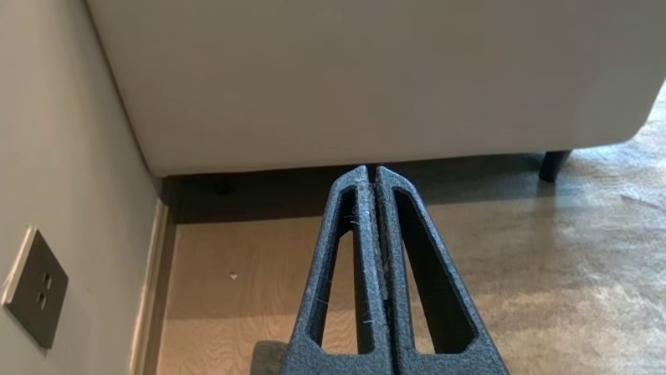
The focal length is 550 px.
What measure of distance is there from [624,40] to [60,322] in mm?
828

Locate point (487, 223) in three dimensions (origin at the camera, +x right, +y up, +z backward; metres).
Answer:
(0.288, -0.068, -1.021)

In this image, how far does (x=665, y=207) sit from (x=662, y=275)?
173 millimetres

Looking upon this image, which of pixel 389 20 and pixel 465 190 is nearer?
pixel 389 20

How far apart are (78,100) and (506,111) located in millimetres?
624

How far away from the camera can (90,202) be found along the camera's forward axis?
660 mm

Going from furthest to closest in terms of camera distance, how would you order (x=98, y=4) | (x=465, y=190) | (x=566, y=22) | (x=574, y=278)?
(x=465, y=190) > (x=574, y=278) > (x=566, y=22) > (x=98, y=4)

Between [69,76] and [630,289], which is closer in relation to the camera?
[69,76]

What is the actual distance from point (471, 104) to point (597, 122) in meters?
0.230

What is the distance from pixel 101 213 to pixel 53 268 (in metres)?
0.164

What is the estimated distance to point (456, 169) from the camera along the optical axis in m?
1.117

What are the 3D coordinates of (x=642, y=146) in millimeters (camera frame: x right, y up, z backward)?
(656, 85, -1169)

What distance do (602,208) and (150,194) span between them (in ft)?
2.738

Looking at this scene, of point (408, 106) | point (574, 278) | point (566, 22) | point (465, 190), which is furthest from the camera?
point (465, 190)

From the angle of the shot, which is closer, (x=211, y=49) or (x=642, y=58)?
(x=211, y=49)

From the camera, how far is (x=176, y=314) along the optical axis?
90.1 cm

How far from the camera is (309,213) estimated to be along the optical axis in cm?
105.2

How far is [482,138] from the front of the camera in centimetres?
91.9

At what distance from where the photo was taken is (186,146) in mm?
870

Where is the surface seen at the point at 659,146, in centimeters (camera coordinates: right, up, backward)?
(69.4, 8.5, -116.9)

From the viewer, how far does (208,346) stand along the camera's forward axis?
86.1 cm

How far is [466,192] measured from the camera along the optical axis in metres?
1.076

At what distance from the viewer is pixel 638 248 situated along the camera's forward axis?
0.981 metres
